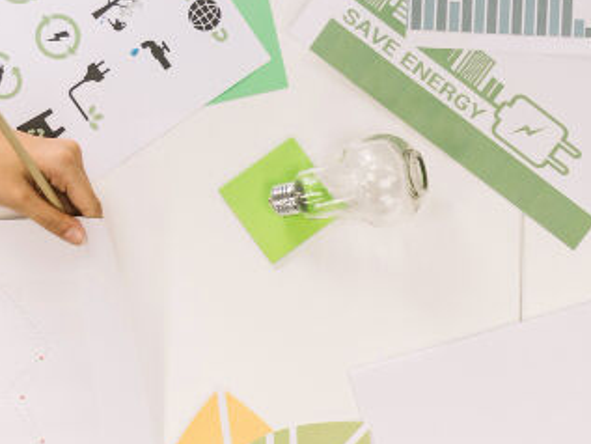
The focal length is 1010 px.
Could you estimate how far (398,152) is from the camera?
109 centimetres

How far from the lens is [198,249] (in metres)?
1.15

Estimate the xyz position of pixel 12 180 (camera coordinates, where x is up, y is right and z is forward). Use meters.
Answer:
(0.04, -0.28, 1.14)

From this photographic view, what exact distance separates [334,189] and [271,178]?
0.08 m

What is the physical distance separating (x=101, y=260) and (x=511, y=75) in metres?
0.48

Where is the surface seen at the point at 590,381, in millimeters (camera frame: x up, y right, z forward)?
(-171, 314, 1048)

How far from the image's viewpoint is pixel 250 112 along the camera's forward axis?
3.78ft

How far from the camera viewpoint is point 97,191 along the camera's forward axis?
46.3 inches

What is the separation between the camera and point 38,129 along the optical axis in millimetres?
1190

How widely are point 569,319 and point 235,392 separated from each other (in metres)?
0.37

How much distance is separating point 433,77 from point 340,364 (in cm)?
33

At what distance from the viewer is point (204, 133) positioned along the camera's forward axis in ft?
3.80

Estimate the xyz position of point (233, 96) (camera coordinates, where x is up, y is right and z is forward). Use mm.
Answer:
(135, -60, 1157)

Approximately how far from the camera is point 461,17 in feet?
3.66

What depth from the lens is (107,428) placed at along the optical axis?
1.15 metres

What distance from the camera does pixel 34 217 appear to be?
1.14 m

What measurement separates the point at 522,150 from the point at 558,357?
0.23 m

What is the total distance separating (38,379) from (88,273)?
0.41ft
